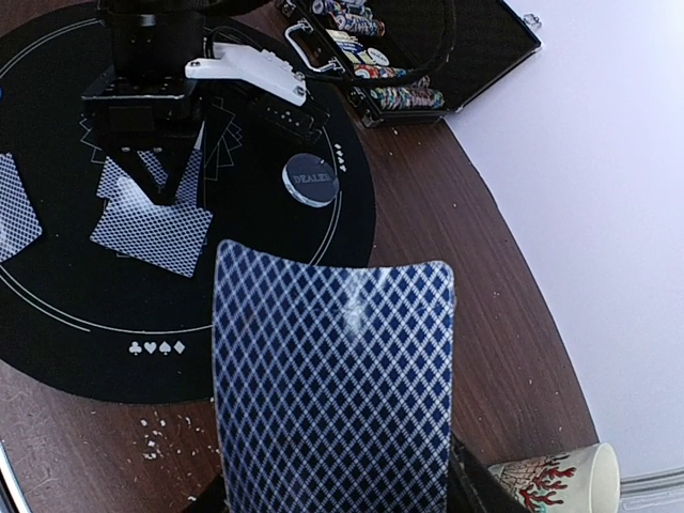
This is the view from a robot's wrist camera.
* **camera-to-spot at pixel x=479, y=47 distance:** 52.5 cm
* **3D dist the spot at pixel x=534, y=307 to the spot at pixel x=206, y=212:** 50.4 cm
* **the spot at pixel x=449, y=208 distance from lens:** 50.1 cm
